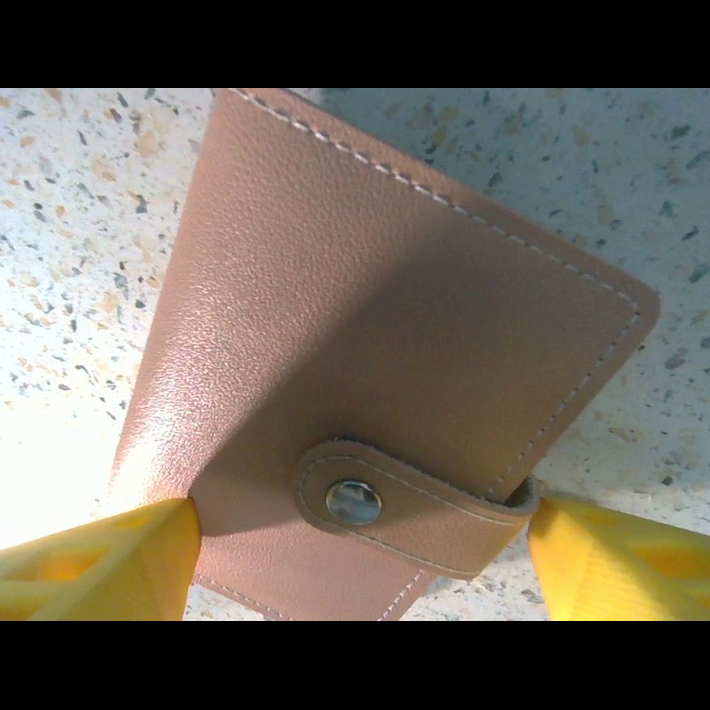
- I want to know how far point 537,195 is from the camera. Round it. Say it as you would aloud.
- Seven centimetres.
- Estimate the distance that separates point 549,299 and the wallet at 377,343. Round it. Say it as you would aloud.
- Three centimetres.
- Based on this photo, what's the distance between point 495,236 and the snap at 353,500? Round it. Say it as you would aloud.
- Five centimetres.
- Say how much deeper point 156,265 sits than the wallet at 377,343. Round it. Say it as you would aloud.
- Two centimetres.
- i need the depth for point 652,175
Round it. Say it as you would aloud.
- Seven centimetres.
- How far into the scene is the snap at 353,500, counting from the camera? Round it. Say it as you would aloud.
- Eight centimetres.
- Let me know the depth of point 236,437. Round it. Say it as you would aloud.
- Eight centimetres.
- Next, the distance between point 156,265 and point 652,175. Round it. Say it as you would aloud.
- Nine centimetres.
